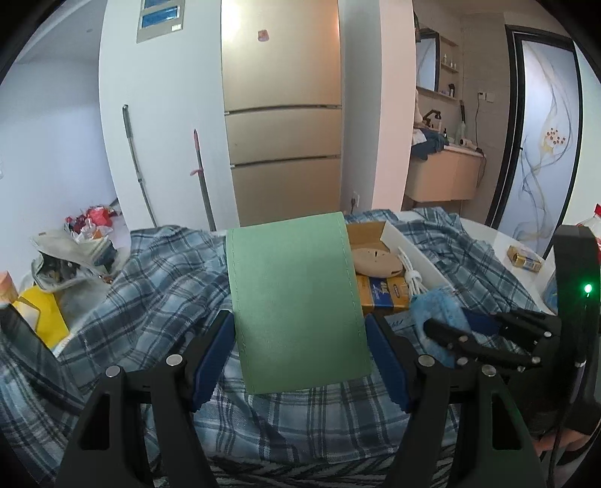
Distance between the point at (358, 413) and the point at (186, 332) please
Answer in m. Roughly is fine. About 0.19 metres
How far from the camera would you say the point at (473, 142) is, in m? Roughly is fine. About 1.41 metres
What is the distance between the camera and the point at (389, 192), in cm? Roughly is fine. About 132 centimetres
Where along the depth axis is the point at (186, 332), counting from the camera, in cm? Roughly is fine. About 22 centimetres
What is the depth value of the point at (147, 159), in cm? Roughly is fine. About 121 centimetres
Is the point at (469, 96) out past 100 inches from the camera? No
